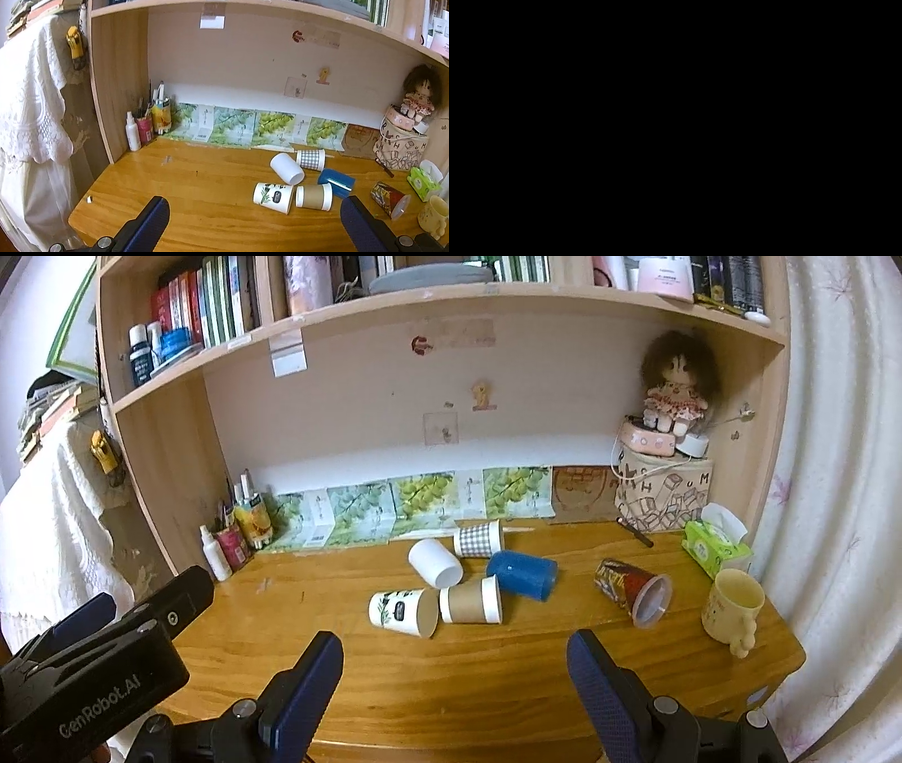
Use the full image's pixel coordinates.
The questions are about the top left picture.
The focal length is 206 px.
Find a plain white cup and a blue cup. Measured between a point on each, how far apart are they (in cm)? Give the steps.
Plain white cup: at (287, 168), depth ~ 55.0 cm
Blue cup: at (336, 178), depth ~ 51.9 cm
Offset in the image plane ~ 13.7 cm
Depth offset = 55.0 - 51.9 = 3.1 cm
Straight-line distance = sqrt(offset in the image plane**2 + depth offset**2) = sqrt(13.7**2 + 3.1**2) = 14.0 cm
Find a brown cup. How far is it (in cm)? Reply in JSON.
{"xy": [315, 197], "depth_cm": 45.7}
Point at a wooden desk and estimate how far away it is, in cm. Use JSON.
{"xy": [203, 226], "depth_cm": 41.1}
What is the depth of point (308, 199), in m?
0.459
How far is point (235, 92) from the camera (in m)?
0.708
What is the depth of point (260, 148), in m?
0.703
